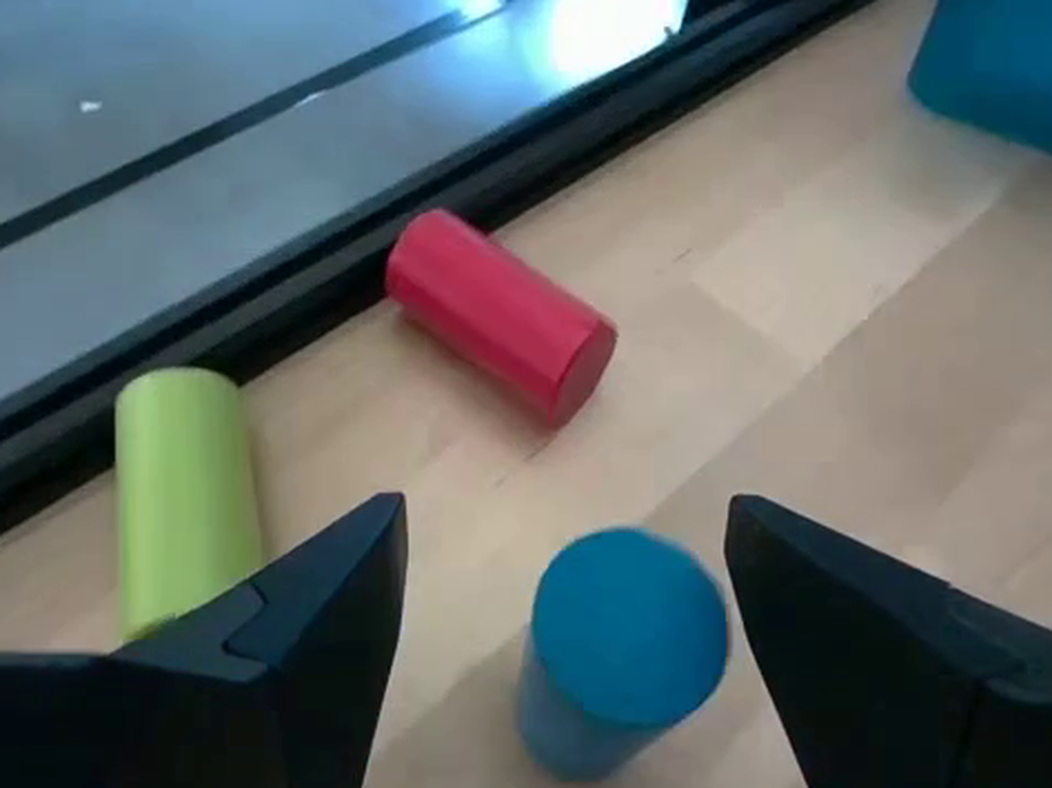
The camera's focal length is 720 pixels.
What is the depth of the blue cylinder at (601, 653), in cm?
10.1
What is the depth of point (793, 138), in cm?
26.1
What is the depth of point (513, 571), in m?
0.169
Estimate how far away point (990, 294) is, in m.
0.222
